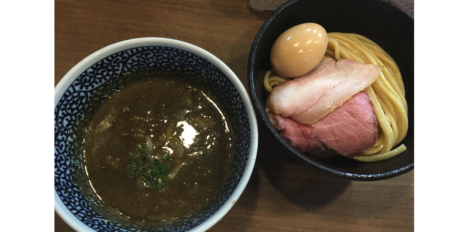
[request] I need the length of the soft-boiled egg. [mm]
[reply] 58 mm
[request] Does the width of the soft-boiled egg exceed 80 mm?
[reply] no
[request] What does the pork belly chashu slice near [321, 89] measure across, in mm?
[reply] 40 mm
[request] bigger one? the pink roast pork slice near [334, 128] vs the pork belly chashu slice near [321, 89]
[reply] the pork belly chashu slice
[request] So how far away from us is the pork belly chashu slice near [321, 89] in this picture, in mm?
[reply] 277 mm
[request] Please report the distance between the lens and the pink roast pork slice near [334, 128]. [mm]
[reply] 274 mm
